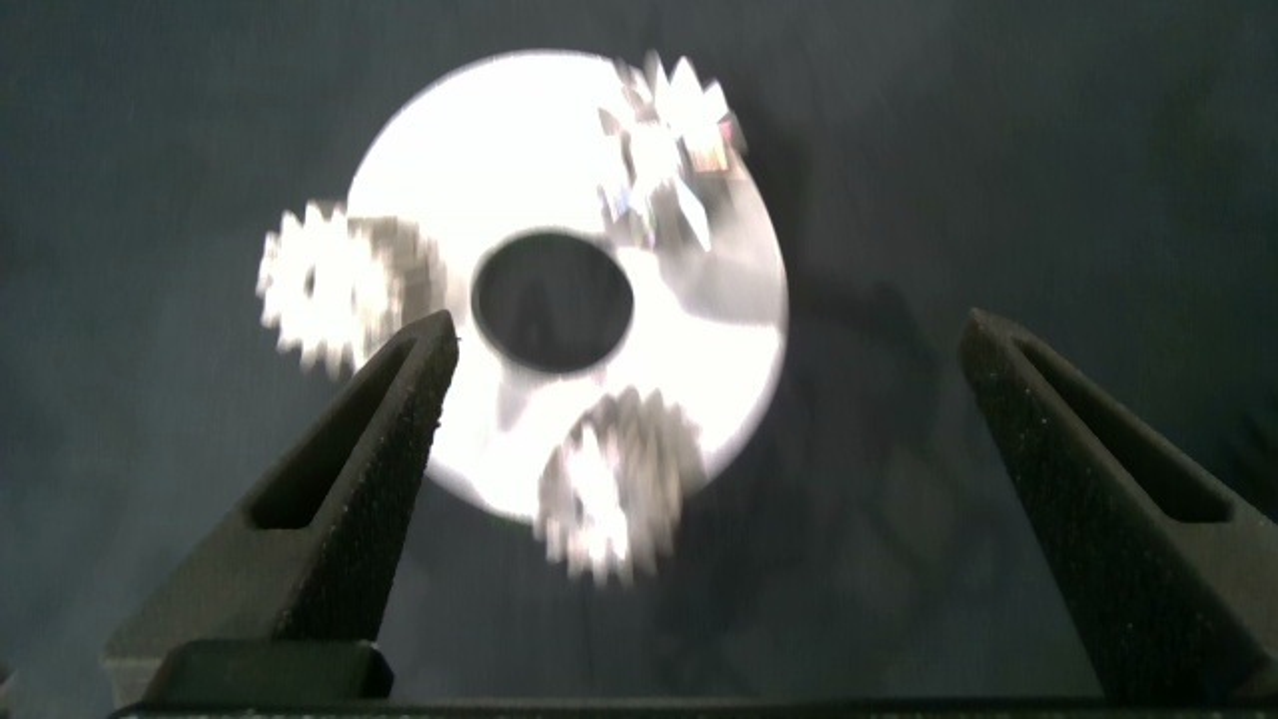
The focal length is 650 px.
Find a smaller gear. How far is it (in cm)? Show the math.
Position in the image: (624, 468)
Edge pixels: (553, 455), (680, 513)
Apparent size = sqrt((680 - 553)^2 + (513 - 455)^2) = 140 px
True size ≈ 4.1 cm
Distance = focal length * true size / apparent size = 650 * 4.1 / 140 = 19.0 cm
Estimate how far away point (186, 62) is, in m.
0.190
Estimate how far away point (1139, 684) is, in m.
0.077
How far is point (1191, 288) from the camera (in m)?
0.176
